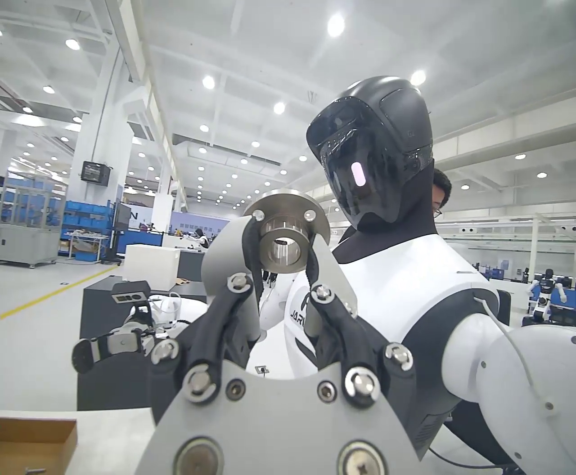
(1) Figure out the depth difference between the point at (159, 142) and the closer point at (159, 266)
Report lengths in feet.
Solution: 16.7 ft.
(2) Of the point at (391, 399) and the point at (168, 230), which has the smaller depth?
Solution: The point at (391, 399).
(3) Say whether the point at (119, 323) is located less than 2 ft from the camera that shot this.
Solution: Nope.
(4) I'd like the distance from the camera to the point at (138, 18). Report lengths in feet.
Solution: 12.1 ft.
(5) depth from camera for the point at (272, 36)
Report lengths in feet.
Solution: 12.5 ft.
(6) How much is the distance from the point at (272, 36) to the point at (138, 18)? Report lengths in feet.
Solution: 8.6 ft.
